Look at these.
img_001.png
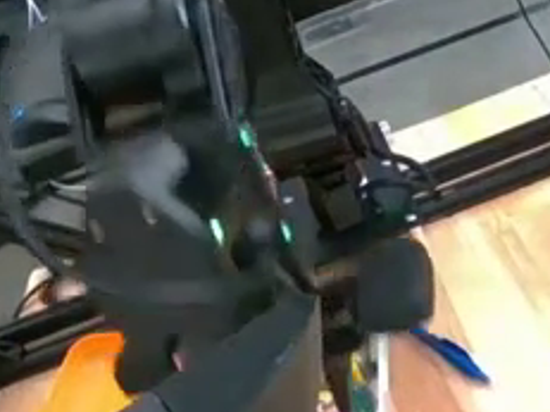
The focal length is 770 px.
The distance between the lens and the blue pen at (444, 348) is 0.577m.
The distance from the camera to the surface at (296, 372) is 0.089m.
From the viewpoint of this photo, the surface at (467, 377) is 0.554m away.
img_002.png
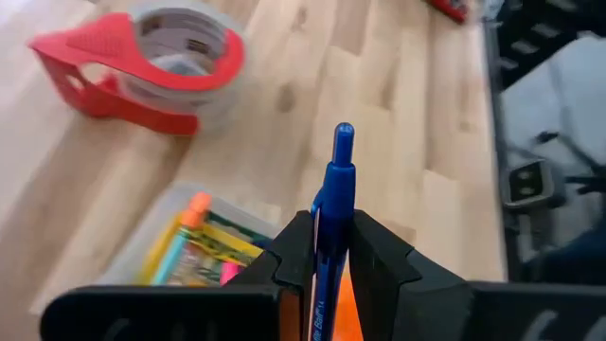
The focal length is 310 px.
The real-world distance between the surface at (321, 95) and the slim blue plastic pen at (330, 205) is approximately 0.239m.
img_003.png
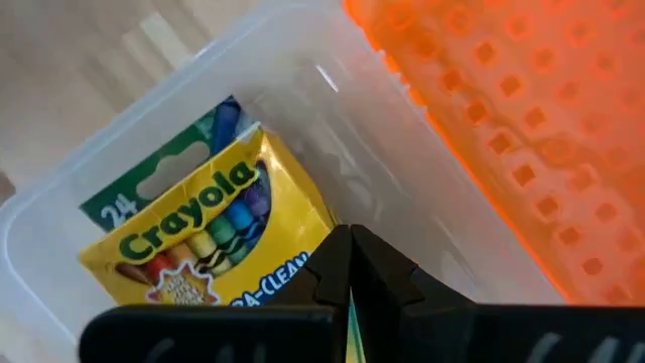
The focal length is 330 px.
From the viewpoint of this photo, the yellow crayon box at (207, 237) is 0.105m away.
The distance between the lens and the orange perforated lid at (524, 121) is 0.137m.
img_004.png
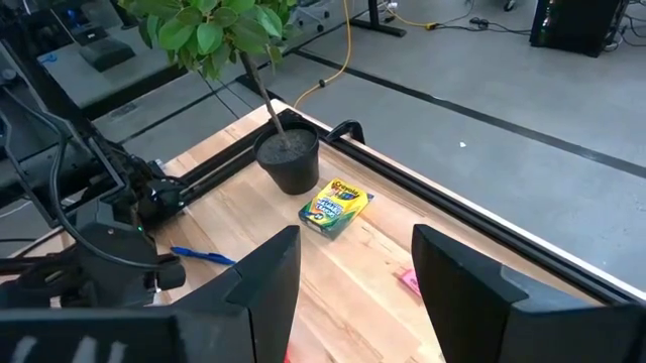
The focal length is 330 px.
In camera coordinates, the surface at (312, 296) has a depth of 0.479m.
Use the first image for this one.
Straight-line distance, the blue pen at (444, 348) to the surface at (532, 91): 0.379m.
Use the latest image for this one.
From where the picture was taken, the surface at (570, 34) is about 2.318m away.
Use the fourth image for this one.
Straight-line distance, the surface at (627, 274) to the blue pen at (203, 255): 1.499m.
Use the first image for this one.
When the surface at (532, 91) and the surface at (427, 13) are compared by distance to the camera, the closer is the surface at (532, 91).
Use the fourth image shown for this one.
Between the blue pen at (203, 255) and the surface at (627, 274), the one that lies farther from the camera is the surface at (627, 274).
